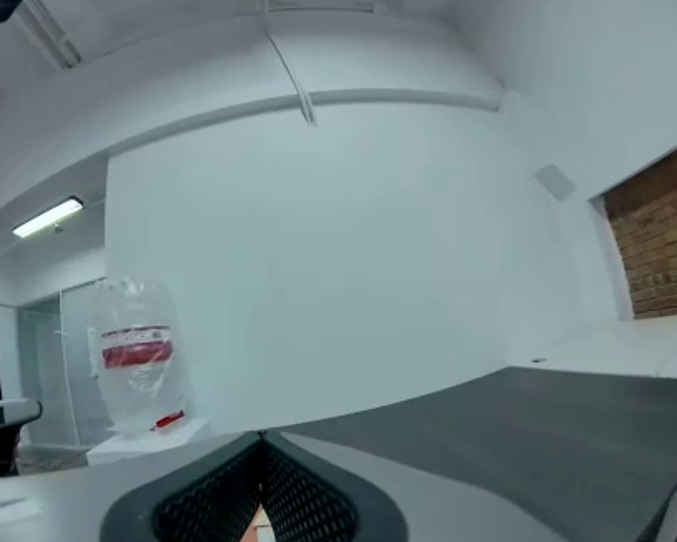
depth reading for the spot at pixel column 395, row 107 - 114 cm
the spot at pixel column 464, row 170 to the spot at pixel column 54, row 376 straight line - 455 cm
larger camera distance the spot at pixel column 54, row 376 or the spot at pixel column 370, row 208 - the spot at pixel column 54, row 376
